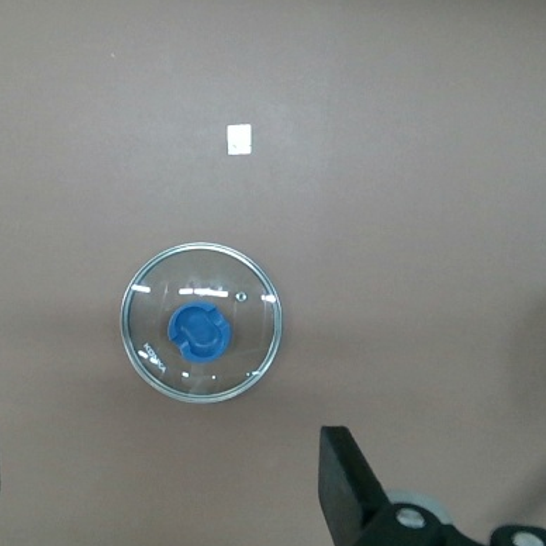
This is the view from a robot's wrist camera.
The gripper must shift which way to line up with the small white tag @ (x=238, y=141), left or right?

right

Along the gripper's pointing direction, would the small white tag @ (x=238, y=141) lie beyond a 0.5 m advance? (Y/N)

N.

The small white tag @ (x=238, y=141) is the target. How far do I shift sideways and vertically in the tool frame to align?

0.054 m right, then 0.119 m up.

